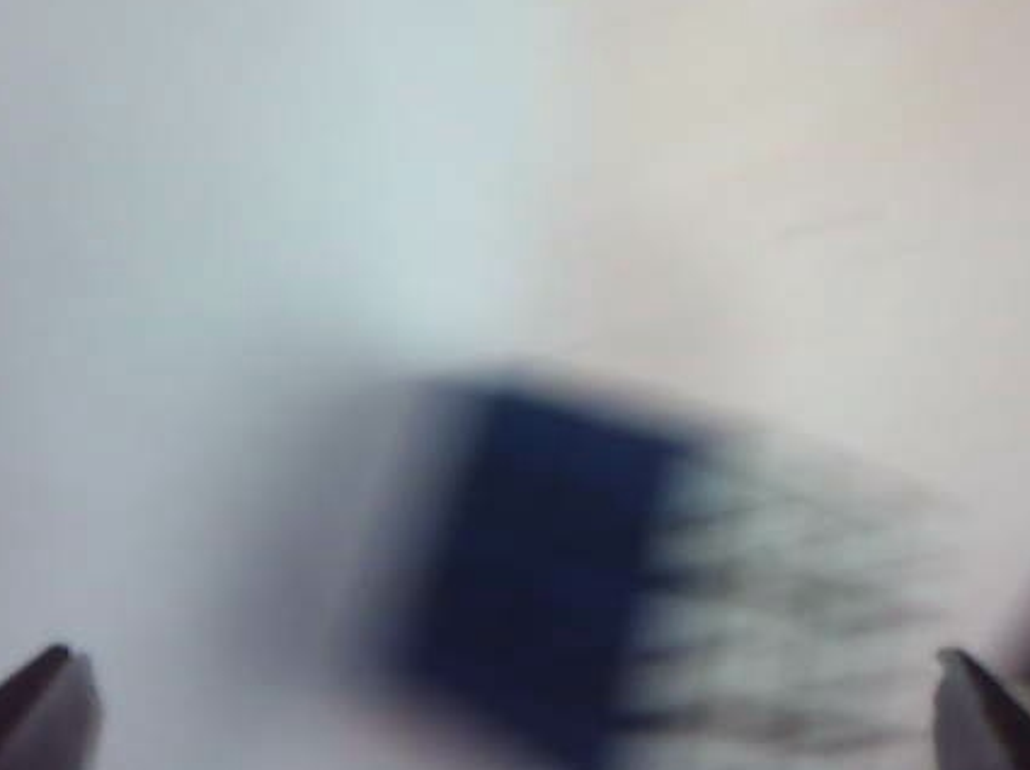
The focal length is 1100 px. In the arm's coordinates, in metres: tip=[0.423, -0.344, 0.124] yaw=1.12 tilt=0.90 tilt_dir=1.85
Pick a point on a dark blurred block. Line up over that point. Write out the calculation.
Dark blurred block: pixel (616, 599)
Spot straight below the gripper: (146, 504)
Offset right in the picture ≈ 0.038 m
Offset up in the picture ≈ -0.007 m
Picture right, in the arm's axes = (cos(yaw), sin(yaw)) = (cos(1.12), sin(1.12)) = (0.436, 0.900)
Picture up, in the arm's axes = (-sin(yaw), cos(yaw)) = (-0.900, 0.436)
Move = offset right * picture right + offset up * picture up = 0.038 * (0.436, 0.900) + (-0.007) * (-0.900, 0.436) = (0.023, 0.031) m
Target = tip + move = (0.423, -0.344) + (0.023, 0.031) = (0.446, -0.313) m
Distance to move = sqrt(0.023^2 + 0.031^2) = 0.039 m
Lined up to begin with (within 0.02 m)? 0.039 >= 0.02, so no
